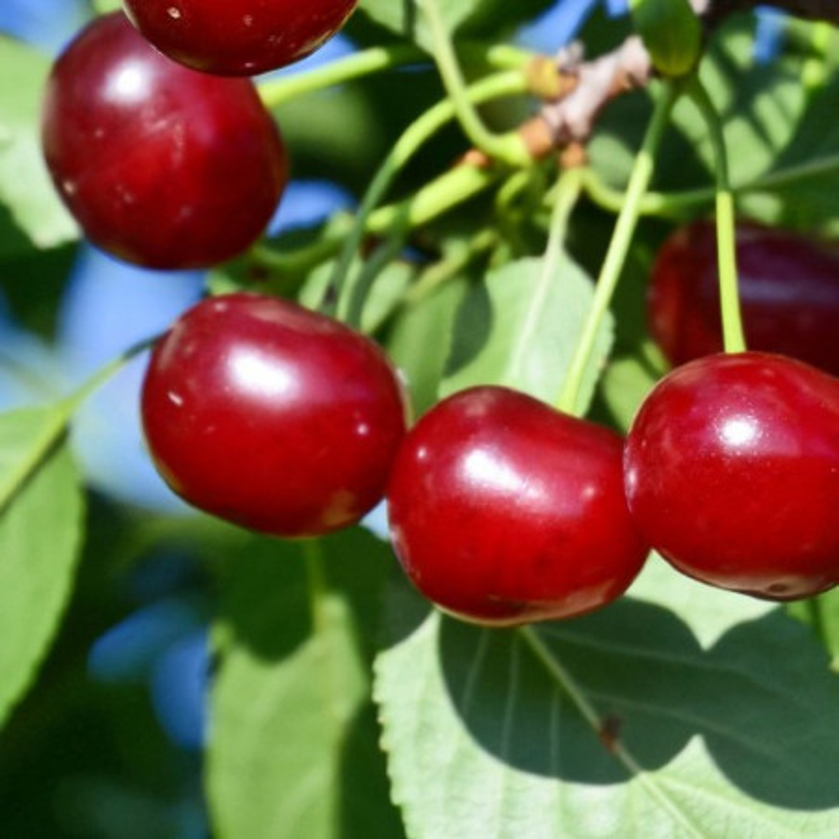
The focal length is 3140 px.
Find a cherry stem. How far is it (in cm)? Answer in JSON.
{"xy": [617, 245], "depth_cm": 23.4}
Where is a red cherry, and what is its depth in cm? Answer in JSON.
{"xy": [271, 414], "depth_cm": 22.7}
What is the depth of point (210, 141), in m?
0.24
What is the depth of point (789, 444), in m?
0.21
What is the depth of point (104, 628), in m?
0.35
